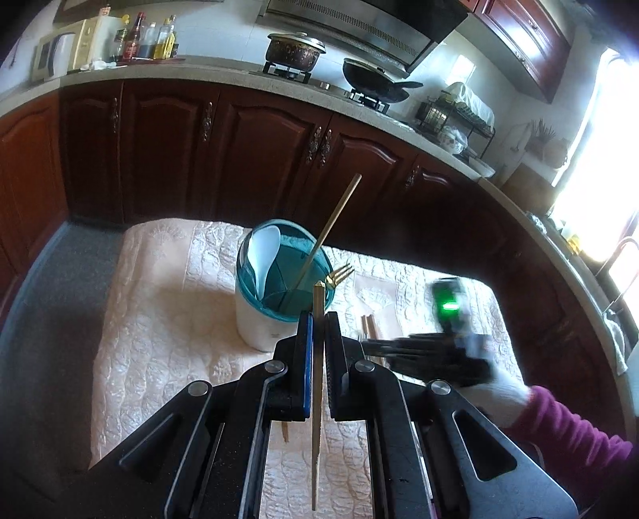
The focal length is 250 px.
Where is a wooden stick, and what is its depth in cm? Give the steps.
Pixel: (316, 249)
Endpoints: (291, 290), (359, 173)
Size in the image = √((359 − 291)² + (290 − 173)²) = 135 px
Actual size ≈ 16.7 cm
Distance = focal length × actual size ÷ size in the image = 250 × 16.7 ÷ 135 = 30.9 cm
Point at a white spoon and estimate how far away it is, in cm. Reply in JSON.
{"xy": [262, 251], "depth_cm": 29.2}
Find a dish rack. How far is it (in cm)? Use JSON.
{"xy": [433, 114], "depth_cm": 115.1}
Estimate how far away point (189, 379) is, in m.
0.246
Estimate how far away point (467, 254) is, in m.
1.020
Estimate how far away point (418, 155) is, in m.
0.881
